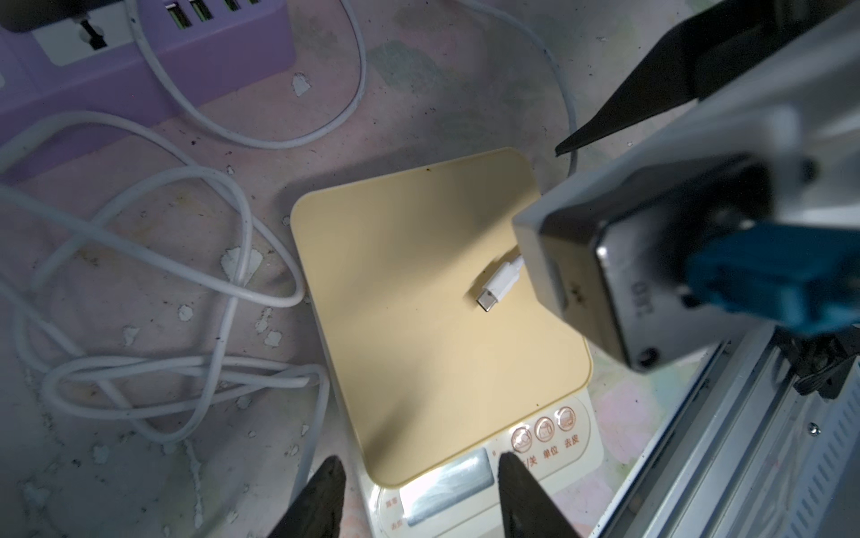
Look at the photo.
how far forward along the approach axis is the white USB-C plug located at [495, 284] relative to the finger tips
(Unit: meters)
about 0.07 meters
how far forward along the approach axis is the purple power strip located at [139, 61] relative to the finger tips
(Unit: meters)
about 0.08 meters
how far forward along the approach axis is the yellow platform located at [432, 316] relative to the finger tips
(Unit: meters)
about 0.05 meters
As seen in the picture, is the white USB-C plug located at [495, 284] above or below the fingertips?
above
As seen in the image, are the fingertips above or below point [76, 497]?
above
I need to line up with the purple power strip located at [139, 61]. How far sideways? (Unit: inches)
left: 4 inches
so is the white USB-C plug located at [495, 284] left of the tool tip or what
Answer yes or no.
no
